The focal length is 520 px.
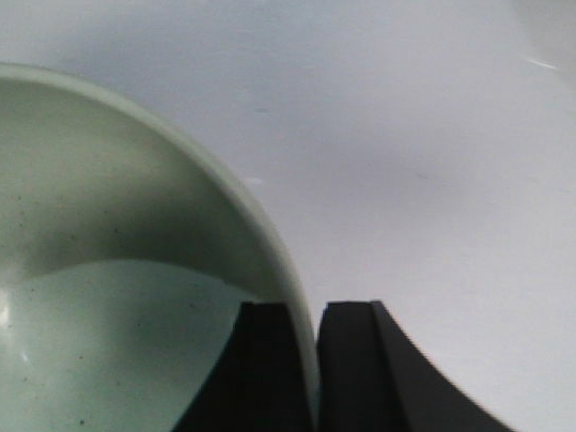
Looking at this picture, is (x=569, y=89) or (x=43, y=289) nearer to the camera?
(x=43, y=289)

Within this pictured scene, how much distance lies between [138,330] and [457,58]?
0.17 m

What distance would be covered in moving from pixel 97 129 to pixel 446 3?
0.527 ft

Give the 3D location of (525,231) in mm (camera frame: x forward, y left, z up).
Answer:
(223, -101, -7)

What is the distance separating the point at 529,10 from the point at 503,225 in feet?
0.31

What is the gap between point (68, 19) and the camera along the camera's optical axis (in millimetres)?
241

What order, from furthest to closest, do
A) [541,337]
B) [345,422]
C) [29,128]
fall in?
[541,337] → [29,128] → [345,422]

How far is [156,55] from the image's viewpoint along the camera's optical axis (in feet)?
0.78

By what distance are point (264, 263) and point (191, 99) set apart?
3.16 inches

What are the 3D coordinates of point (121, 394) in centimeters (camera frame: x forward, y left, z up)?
(15.8, 4.9, -5.2)

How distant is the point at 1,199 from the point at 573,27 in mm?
228

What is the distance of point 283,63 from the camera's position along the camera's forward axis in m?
0.23

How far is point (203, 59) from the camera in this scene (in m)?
0.24

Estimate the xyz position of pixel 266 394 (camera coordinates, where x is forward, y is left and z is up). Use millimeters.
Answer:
(84, 3, -28)

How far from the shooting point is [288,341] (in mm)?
99

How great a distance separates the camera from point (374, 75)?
0.23 metres

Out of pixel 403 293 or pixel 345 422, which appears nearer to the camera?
pixel 345 422

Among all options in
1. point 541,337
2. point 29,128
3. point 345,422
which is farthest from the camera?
point 541,337

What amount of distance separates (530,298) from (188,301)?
146 mm

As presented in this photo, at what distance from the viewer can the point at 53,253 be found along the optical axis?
6.32 inches

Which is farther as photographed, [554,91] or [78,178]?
[554,91]

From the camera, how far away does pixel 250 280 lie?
160 millimetres

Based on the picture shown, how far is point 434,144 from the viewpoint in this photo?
0.23 meters
